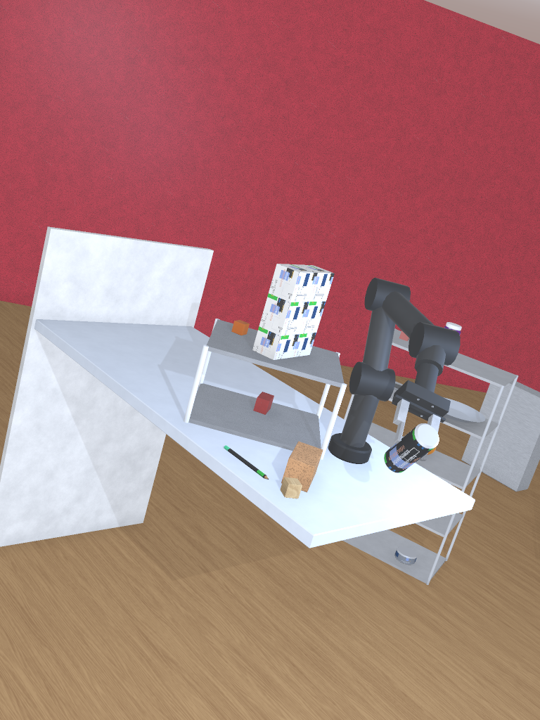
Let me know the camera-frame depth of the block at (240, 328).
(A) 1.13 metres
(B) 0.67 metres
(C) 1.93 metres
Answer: C
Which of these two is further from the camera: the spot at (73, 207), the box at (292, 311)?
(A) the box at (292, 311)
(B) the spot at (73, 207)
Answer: B
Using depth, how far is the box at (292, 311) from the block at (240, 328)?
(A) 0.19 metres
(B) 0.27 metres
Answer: A
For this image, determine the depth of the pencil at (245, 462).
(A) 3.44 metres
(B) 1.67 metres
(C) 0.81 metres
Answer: B
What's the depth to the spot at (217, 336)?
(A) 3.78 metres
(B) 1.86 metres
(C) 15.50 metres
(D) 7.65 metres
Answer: B
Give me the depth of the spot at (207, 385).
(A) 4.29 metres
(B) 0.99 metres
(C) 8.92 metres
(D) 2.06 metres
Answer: D
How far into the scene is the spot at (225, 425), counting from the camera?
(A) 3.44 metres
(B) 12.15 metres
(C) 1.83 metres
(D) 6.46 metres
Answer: C
